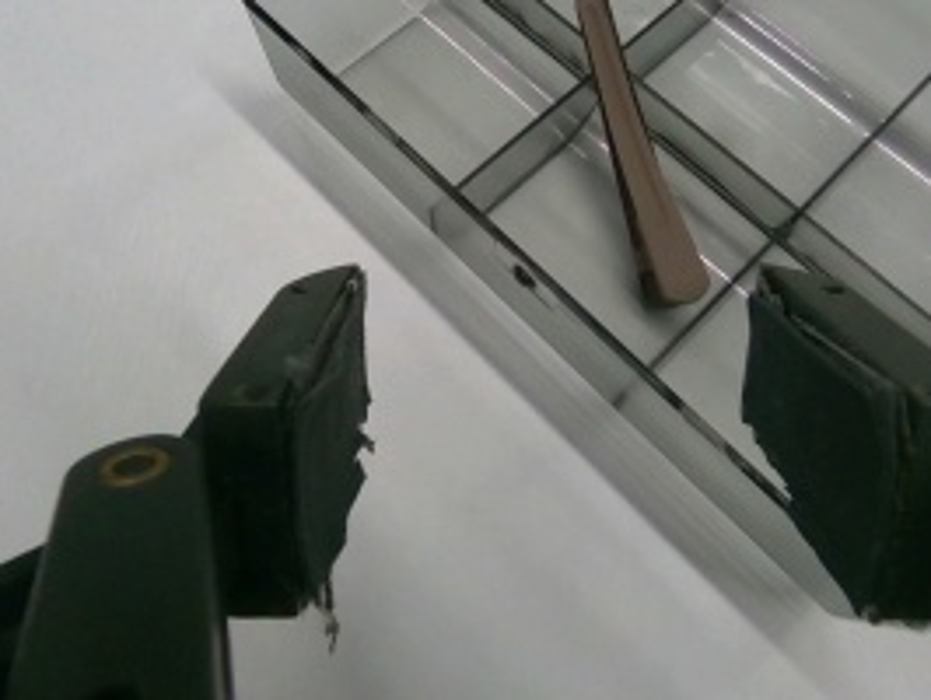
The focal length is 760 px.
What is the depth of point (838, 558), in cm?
8.2
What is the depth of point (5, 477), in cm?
17.4
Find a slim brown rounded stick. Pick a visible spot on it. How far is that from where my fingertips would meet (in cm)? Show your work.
Where the fingertips would meet: pixel (552, 323), depth ≈ 11.2 cm
Slim brown rounded stick: pixel (670, 271), depth ≈ 17.7 cm
Forward = object depth - fingertip depth = 17.7 - 11.2 = 6.5 cm
Right of the fingertips ≈ 3.2 cm
Down from the fingertips ≈ -0.8 cm
Straight-line distance = sqrt(forward^2 + right^2 + down^2) = sqrt(6.5^2 + 3.2^2 + (-0.8)^2) = 7.3 cm
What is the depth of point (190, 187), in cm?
20.2
